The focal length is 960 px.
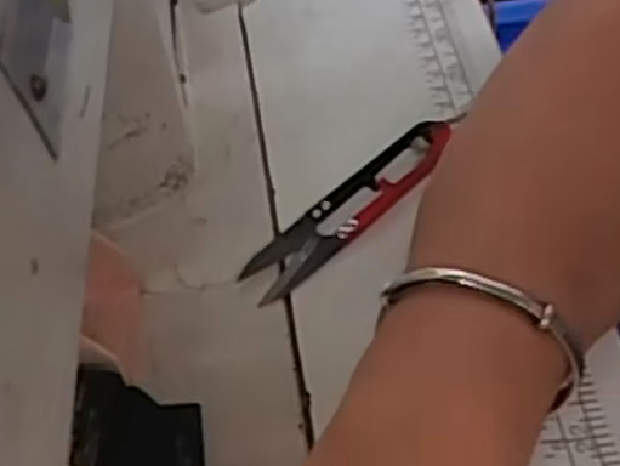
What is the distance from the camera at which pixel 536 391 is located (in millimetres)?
275

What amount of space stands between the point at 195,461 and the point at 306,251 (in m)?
0.092

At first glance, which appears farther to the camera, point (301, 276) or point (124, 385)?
point (301, 276)

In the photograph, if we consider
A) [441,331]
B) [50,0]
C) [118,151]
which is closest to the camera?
[50,0]

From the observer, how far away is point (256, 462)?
1.048 ft

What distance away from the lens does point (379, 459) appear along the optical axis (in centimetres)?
25.5

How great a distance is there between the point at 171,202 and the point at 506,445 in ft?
0.583

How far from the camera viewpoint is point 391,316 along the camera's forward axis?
29.2 centimetres

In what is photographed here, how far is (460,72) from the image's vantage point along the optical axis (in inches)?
16.74

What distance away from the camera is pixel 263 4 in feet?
1.508

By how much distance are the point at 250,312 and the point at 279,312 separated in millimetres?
11

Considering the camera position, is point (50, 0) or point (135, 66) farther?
point (135, 66)

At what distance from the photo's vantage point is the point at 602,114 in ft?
1.062

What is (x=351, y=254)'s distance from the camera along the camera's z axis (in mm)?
364

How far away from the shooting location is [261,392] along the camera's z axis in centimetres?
33.4

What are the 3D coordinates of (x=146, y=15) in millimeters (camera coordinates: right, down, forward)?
(-55, -73, 320)

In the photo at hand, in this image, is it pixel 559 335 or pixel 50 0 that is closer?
pixel 50 0

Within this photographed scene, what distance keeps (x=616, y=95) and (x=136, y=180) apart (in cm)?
17.7

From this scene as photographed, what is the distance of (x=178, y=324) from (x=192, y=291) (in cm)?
1.6

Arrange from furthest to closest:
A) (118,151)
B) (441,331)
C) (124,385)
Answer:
1. (118,151)
2. (124,385)
3. (441,331)

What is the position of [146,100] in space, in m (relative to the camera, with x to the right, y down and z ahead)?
(-0.059, -0.048, 0.344)

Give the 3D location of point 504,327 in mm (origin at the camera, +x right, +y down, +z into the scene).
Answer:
(55, 27, 277)

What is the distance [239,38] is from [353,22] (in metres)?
0.055
